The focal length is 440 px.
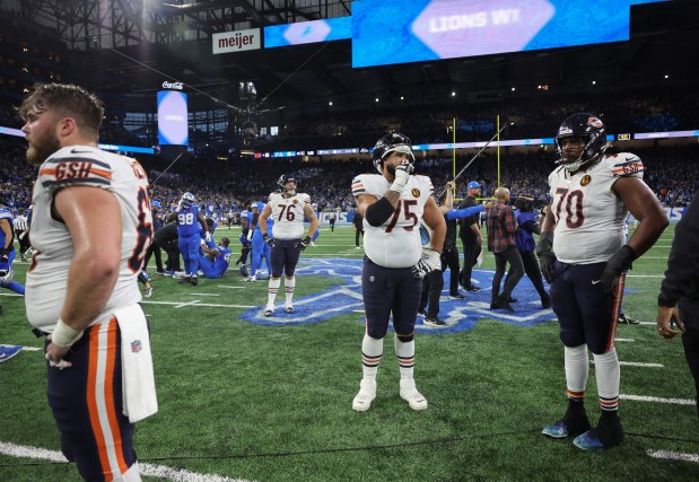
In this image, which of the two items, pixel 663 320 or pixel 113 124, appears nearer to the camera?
pixel 663 320

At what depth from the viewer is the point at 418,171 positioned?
139 feet

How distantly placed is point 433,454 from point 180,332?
14.4 ft

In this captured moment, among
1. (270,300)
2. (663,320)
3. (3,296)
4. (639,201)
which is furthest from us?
(3,296)

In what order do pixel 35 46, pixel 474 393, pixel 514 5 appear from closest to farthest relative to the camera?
pixel 474 393
pixel 514 5
pixel 35 46

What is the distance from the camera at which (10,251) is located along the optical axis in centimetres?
721

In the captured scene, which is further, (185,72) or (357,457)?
(185,72)

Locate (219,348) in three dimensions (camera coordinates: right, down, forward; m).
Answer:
(-1.63, 1.35, 5.48)

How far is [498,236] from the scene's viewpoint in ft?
23.5

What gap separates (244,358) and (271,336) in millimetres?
858

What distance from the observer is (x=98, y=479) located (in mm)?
1716

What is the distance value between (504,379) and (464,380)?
1.31ft

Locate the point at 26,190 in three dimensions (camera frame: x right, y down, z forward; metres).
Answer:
(-24.95, -3.93, 33.72)

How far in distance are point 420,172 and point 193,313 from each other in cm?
3912

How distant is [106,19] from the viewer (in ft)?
146

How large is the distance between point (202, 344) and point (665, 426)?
192 inches

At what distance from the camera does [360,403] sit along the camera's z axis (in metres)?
3.69

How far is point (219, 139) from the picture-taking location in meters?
57.3

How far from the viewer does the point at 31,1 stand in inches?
1457

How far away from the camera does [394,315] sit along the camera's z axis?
3.81 metres

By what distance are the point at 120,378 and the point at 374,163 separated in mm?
2584

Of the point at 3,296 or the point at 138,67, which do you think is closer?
the point at 3,296

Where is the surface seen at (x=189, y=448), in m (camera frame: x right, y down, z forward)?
(-1.15, 1.49, 3.13)
